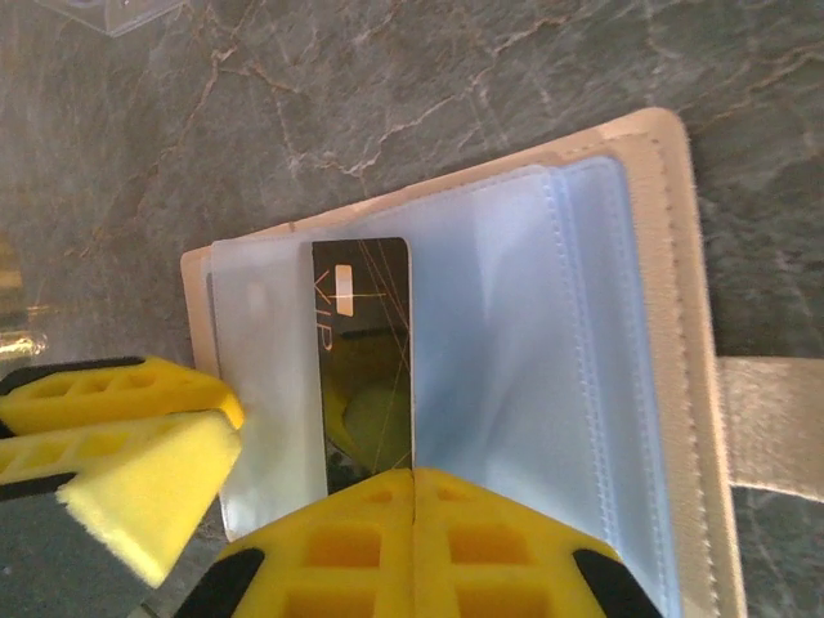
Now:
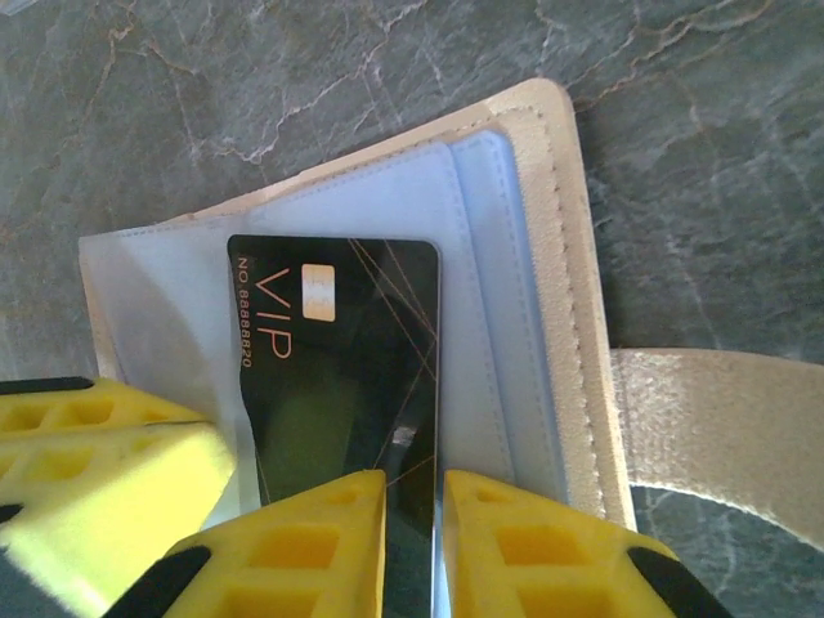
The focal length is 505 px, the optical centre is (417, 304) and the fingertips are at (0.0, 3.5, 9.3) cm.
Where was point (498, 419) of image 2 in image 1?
[598, 419]
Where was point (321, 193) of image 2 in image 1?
[421, 208]
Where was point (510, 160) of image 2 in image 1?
[622, 182]
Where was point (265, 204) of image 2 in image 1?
[365, 216]
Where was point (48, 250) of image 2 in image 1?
[142, 252]
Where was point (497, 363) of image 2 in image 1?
[599, 368]
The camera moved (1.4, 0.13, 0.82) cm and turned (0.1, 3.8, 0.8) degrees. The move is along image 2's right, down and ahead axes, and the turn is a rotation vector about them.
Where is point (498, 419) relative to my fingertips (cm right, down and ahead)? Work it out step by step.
Match in image 1: (598, 419)
Lens distortion: small
Without the rotation = (598, 419) rotated by (-0.1, -3.8, -0.8) degrees = (563, 415)
Disparity in x = 563 - 498 = 65 px
Pixels from centre = 563 - 417 = 146 px
Depth = (focal length * move right - pixels from centre * move ahead) / disparity = (505 * 1.4 - 146 * 0.82) / 65 = (707 - 119.72) / 65 = 587.28 / 65 = 9.0 cm
Right of the camera = (x - centre x) * depth / focal length = (498 - 417) * 9.0 / 505 = 1.4 cm
Down from the camera = (y - centre y) * depth / focal length = (419 - 304) * 9.0 / 505 = 2.0 cm
From the fingertips = (right, down, depth) - fingertips = (1.4, 2.0, 9.0) - (0.0, 3.5, 9.3) = (1.4, -1.5, -0.3) cm
Between the fingers? maybe
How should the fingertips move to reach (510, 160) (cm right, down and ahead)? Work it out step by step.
Match in image 1: (622, 182)
Lens distortion: small
Without the rotation = (622, 182) rotated by (-0.1, -3.8, -0.8) degrees = (582, 183)
Disparity in x = 582 - 510 = 72 px
Pixels from centre = 582 - 417 = 165 px
Depth = (focal length * move right - pixels from centre * move ahead) / disparity = (505 * 1.4 - 165 * 0.82) / 72 = (707 - 135.3) / 72 = 571.7 / 72 = 7.9 cm
Right of the camera = (x - centre x) * depth / focal length = (510 - 417) * 7.9 / 505 = 1.5 cm
Down from the camera = (y - centre y) * depth / focal length = (160 - 304) * 7.9 / 505 = -2.3 cm
From the fingertips = (right, down, depth) - fingertips = (1.5, -2.3, 7.9) - (0.0, 3.5, 9.3) = (1.5, -5.8, -1.4) cm
Between the fingers? no
